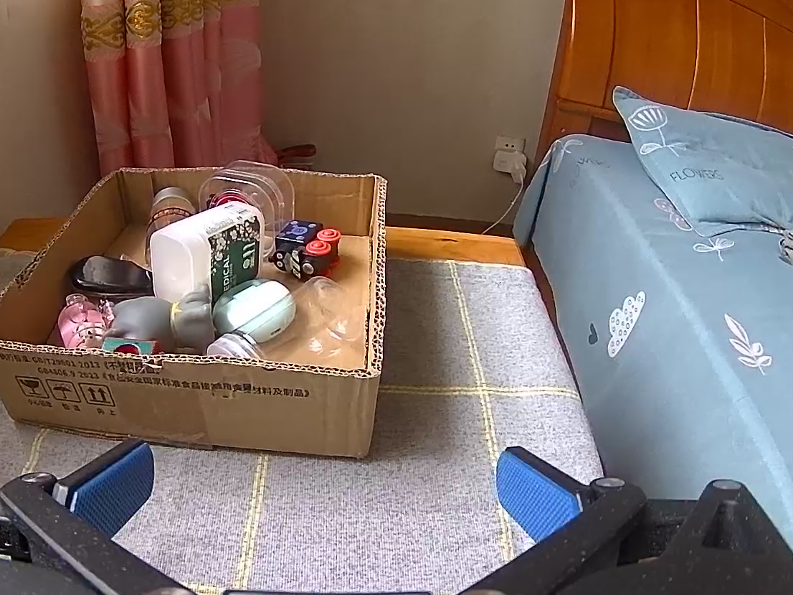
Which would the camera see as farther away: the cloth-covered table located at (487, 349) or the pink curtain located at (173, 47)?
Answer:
the pink curtain
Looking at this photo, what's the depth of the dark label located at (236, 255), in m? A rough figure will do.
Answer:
~0.39 m
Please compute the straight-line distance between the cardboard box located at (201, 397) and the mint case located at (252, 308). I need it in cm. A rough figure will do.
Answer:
~9 cm
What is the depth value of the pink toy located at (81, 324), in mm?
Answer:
~348 mm
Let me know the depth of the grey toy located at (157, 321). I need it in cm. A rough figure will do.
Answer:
~34 cm
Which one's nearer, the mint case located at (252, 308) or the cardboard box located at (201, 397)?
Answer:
the cardboard box
